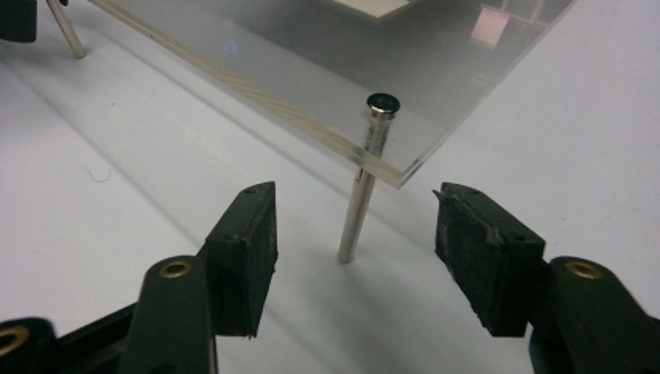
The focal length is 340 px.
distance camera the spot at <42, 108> 0.185 metres
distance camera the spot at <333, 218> 0.139 metres
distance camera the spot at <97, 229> 0.140 metres
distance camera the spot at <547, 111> 0.169 metres
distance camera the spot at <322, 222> 0.139 metres
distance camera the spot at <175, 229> 0.139 metres
